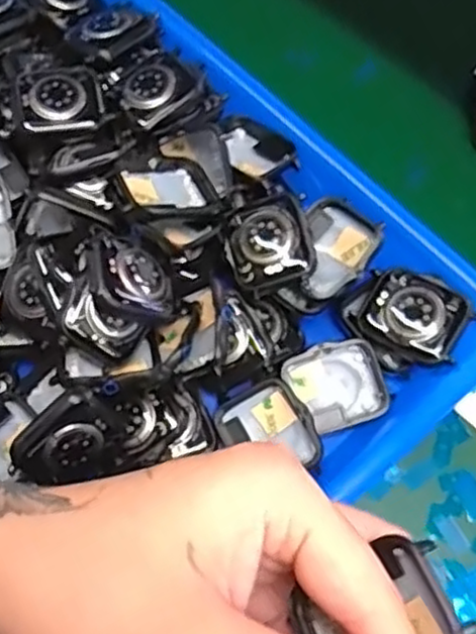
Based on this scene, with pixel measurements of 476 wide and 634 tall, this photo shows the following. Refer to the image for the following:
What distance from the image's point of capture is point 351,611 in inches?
6.93

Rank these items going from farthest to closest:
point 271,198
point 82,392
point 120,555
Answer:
1. point 271,198
2. point 82,392
3. point 120,555

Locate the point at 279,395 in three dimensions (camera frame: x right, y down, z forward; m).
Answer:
(0.017, 0.035, 0.320)

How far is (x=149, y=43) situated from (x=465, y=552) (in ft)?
0.92

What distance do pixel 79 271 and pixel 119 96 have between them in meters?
0.10

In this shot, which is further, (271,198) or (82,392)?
(271,198)

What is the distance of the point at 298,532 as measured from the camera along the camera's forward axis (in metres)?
0.18

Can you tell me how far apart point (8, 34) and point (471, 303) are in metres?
0.26

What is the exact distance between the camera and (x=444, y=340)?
32.6 centimetres

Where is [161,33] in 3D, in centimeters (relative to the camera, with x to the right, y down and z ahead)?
(-4.0, -14.1, 36.9)

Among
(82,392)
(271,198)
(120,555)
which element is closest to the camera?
(120,555)

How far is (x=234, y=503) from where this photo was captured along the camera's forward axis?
17.9cm

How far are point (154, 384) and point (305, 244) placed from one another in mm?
93

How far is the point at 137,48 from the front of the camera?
0.36 metres

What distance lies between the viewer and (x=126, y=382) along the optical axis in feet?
0.94

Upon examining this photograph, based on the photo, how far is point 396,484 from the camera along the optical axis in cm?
32.4

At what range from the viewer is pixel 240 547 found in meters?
0.18

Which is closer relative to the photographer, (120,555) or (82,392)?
(120,555)

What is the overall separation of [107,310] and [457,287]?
154mm

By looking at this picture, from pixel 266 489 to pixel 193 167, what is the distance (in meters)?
0.20

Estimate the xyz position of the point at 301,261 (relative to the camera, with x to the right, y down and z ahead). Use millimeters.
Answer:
(27, -23, 324)

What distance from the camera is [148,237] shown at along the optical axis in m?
0.32
